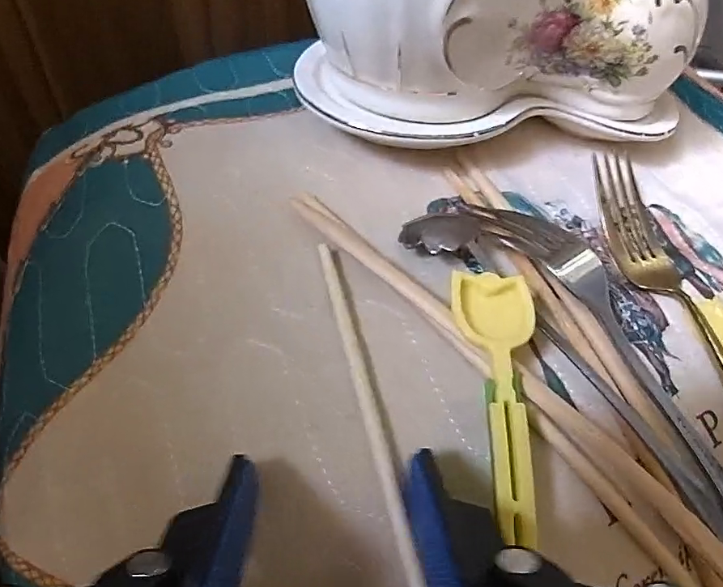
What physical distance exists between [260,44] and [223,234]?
299 mm

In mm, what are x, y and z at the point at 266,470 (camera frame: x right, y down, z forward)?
(-25, 46, 122)

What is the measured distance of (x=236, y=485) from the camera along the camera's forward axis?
0.099 m

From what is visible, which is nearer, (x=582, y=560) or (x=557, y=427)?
(x=582, y=560)

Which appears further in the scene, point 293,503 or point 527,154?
point 527,154

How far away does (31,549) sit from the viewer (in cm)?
10.2

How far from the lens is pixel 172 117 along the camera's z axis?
0.670 ft

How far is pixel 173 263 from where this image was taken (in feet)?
0.528

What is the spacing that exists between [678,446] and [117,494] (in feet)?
0.538

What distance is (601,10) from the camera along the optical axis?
5.65 inches

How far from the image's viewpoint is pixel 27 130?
1.145ft

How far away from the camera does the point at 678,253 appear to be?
0.173 metres

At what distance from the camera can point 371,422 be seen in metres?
0.131

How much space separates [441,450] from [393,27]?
12.9 centimetres

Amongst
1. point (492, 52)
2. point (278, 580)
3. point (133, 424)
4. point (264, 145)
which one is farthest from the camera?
point (264, 145)

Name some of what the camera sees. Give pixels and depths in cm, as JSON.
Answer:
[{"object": "mat", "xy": [171, 329], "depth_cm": 14.6}]

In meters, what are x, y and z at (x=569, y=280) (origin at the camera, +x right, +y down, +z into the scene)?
(0.064, -0.005, 0.144)

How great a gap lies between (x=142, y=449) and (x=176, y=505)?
0.064 feet
